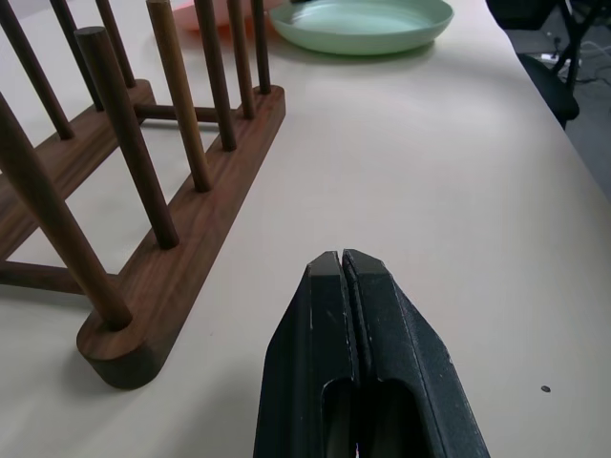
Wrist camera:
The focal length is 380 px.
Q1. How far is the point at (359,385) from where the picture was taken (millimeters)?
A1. ~61 mm

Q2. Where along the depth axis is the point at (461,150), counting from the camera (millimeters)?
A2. ~226 mm

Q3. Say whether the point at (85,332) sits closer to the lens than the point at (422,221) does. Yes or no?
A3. yes

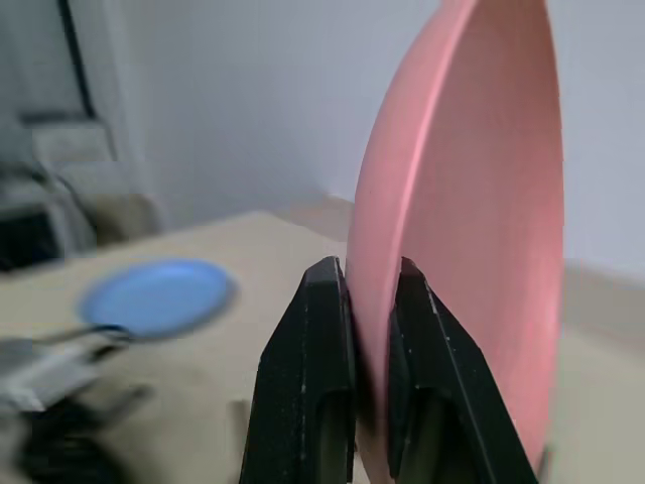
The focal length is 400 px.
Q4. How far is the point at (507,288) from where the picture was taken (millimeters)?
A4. ~192 mm

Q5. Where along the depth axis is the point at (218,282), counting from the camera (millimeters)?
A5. ~577 mm

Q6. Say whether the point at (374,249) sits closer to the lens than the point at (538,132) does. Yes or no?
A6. yes

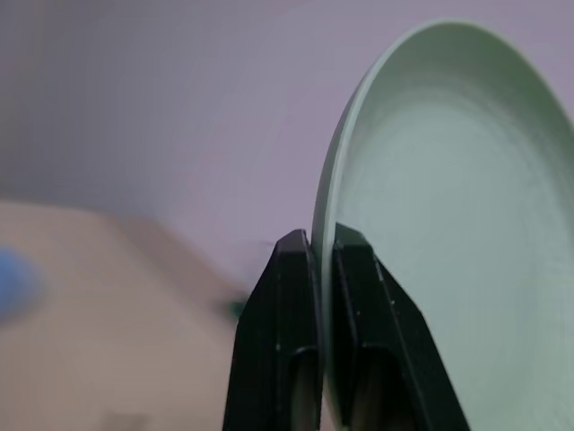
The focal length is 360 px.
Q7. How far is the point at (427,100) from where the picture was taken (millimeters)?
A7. ~135 mm

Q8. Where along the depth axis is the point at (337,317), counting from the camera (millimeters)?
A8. ~69 mm

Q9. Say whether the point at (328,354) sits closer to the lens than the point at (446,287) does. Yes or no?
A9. yes

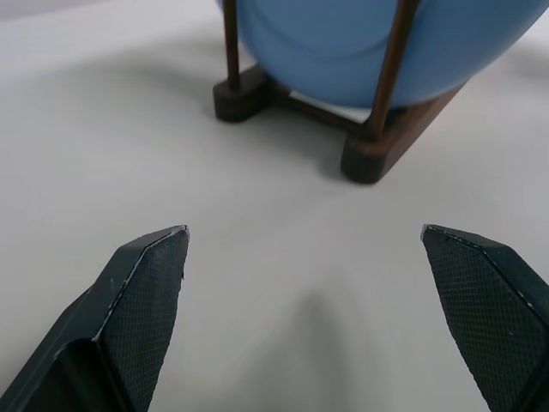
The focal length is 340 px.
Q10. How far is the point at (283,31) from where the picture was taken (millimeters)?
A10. ~170 mm

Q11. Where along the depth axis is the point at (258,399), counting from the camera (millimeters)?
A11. ~99 mm

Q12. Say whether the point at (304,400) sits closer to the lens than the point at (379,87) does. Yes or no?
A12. yes

